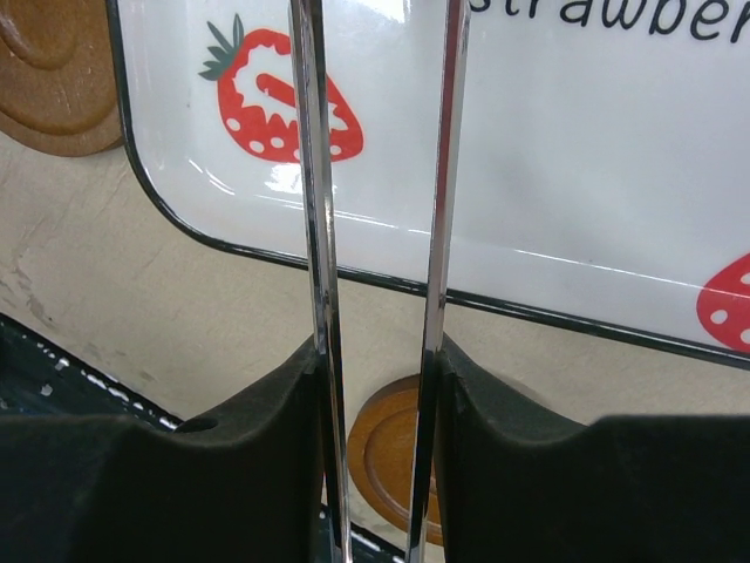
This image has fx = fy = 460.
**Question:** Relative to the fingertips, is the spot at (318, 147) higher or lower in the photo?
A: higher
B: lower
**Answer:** A

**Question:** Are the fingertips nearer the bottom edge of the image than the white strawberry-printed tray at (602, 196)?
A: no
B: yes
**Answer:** B

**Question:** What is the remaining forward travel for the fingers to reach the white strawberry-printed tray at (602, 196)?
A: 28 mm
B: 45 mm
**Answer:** B

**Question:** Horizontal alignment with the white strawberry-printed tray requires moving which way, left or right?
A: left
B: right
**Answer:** B

